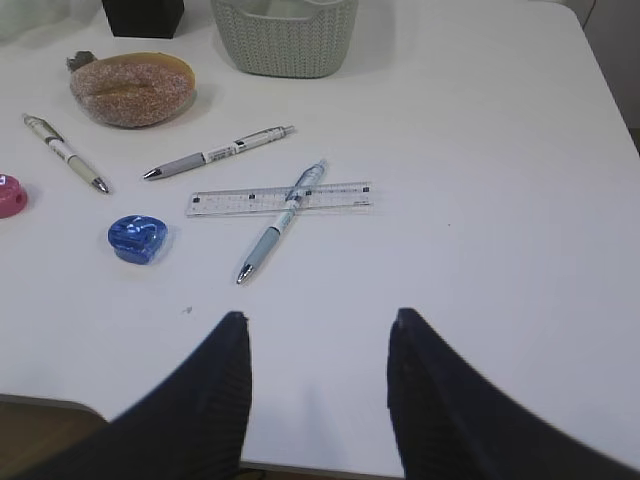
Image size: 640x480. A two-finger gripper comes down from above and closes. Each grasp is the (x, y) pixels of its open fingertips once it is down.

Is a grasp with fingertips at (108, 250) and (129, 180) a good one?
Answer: No

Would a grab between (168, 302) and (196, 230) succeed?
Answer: No

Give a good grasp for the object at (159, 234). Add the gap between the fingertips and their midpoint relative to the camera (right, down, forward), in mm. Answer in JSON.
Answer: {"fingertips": [[104, 234], [174, 250]], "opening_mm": 60, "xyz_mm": [-147, 17, 396]}

